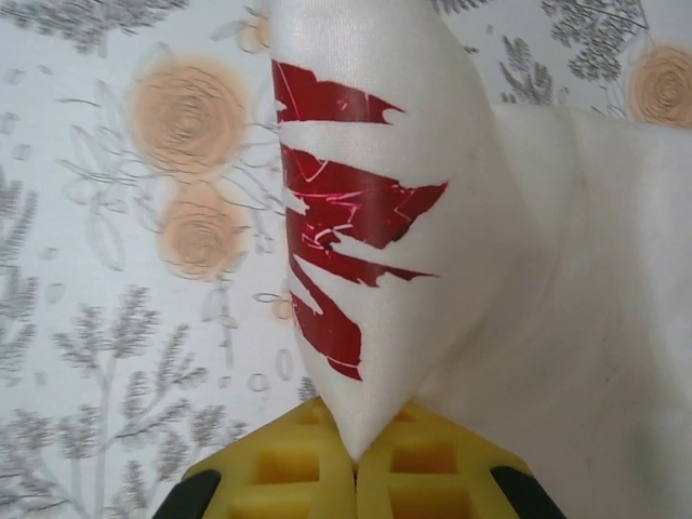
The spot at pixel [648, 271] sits 15.6 centimetres from the camera.
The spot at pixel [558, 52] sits 16.7 centimetres from the camera.
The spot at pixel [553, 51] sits 16.7 centimetres from the camera.
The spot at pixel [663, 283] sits 15.6 centimetres from the camera.
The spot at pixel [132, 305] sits 14.4 centimetres from the camera.
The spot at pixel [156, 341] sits 14.6 centimetres from the camera.
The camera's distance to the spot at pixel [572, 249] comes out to 15.3 centimetres.
